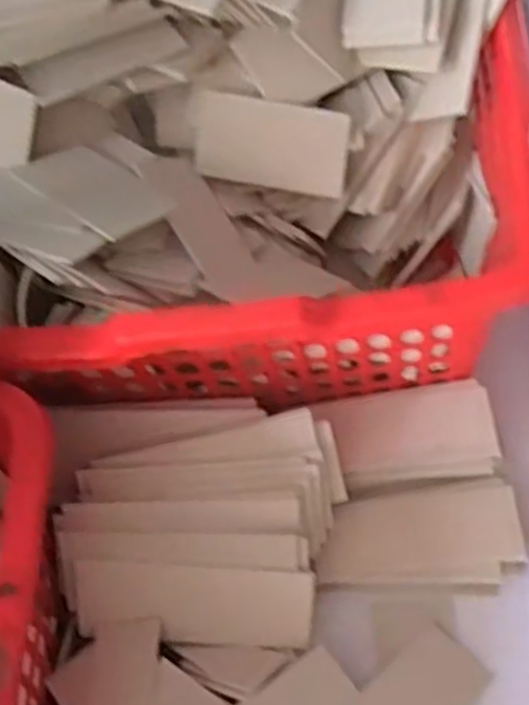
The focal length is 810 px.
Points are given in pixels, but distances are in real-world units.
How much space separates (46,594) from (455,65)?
1.408ft

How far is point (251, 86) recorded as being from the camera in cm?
58.5

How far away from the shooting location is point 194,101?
588mm

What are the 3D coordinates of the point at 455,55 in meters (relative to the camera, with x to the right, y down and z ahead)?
(0.131, -0.193, 0.569)

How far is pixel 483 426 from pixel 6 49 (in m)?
0.368

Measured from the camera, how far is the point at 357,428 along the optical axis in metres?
0.540

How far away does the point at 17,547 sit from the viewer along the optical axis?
394 mm

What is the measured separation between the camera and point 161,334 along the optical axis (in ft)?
1.451

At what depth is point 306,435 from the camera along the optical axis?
49.8 cm

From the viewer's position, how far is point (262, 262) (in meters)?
0.584

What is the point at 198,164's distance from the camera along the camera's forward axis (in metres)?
0.582

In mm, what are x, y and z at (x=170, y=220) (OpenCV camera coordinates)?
(-55, -79, 548)

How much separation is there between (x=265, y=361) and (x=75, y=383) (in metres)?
0.127

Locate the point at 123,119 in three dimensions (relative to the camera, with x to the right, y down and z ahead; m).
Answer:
(-0.092, -0.155, 0.622)

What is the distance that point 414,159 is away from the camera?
604 millimetres
